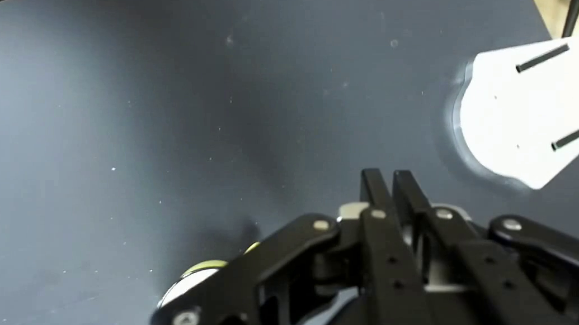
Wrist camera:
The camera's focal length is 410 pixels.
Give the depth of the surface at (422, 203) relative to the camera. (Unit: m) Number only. 0.137
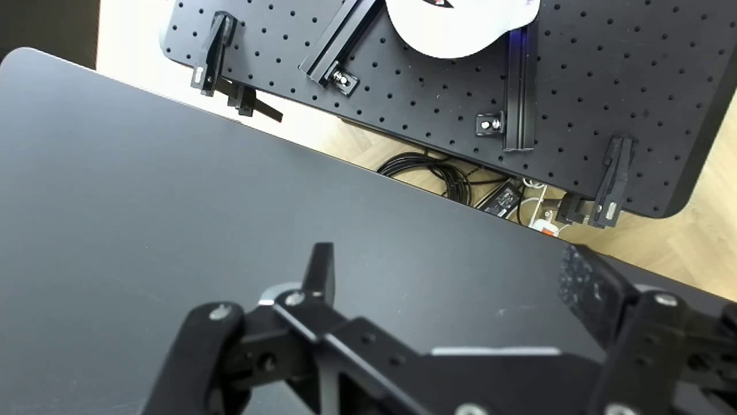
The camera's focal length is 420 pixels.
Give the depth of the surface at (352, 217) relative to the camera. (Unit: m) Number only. 0.604
